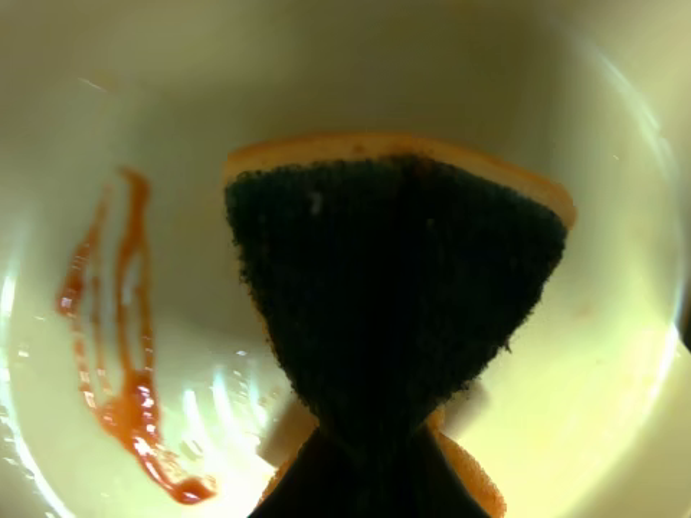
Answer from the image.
The real-world distance between pixel 602,399 and pixel 189,288 is approximately 114 mm.
From the viewpoint of this photo, pixel 183,137 is 91 mm away.
Of pixel 48,364 and pixel 380,453, the one sitting further away is pixel 48,364.
In terms of distance to the camera, between pixel 183,384 and pixel 602,399 the larger belongs to pixel 602,399.
From the look of it, pixel 189,288 is 99 mm from the camera.
Pixel 5,112 sits 81 mm from the camera.
